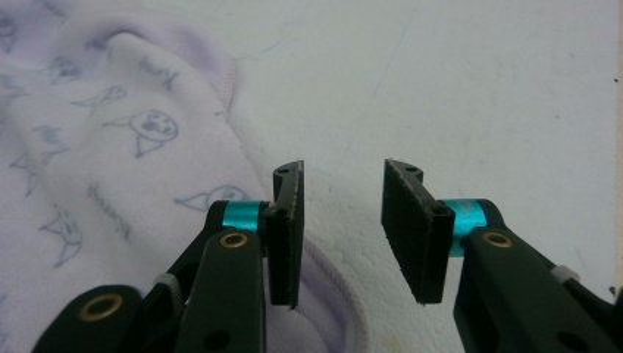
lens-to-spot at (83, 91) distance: 6.9 inches.
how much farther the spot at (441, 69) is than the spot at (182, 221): 3.0 inches.
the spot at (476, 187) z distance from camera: 5.9 inches.
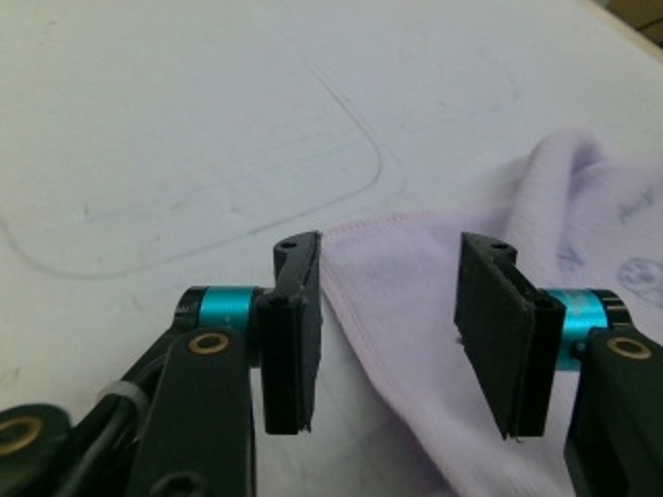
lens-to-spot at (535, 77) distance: 11.6 inches.
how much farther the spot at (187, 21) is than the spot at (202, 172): 2.3 inches.
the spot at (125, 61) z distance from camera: 7.9 inches.
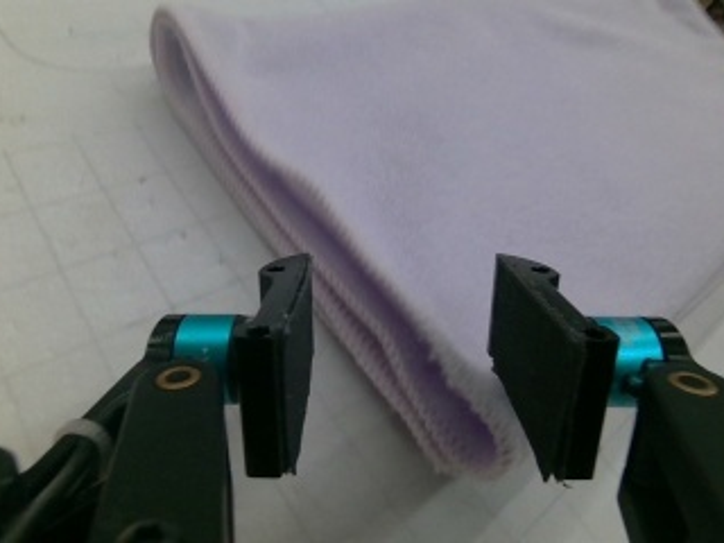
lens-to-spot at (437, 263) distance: 6.4 inches.
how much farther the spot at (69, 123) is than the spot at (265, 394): 3.4 inches.
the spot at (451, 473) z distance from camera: 4.6 inches.
